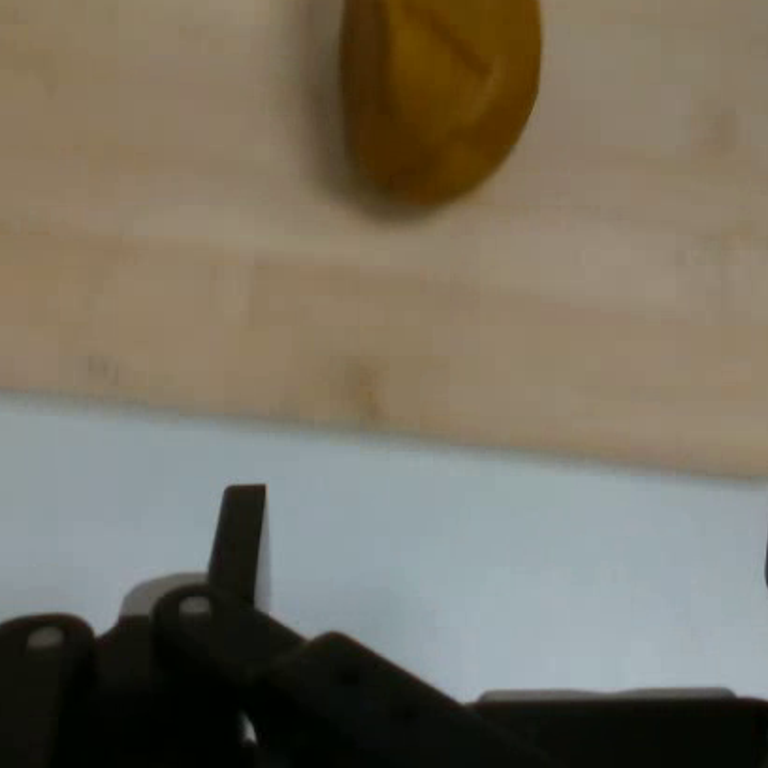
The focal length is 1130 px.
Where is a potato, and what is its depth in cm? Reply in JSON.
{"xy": [441, 64], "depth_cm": 29.5}
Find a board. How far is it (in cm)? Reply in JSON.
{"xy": [104, 219], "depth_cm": 32.3}
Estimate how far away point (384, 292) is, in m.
0.33
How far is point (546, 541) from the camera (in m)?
0.33
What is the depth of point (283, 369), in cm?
32.0
